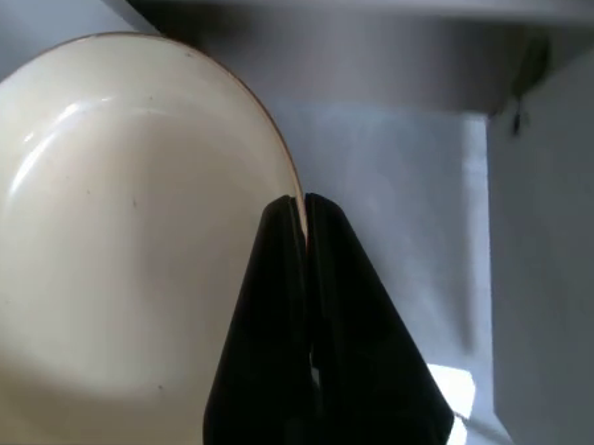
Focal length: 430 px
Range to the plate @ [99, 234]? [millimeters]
187 millimeters
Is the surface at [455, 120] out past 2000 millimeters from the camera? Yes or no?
no
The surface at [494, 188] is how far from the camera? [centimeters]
59.5 centimeters
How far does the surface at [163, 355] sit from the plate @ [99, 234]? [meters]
0.060 meters
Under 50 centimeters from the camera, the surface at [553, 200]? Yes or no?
yes
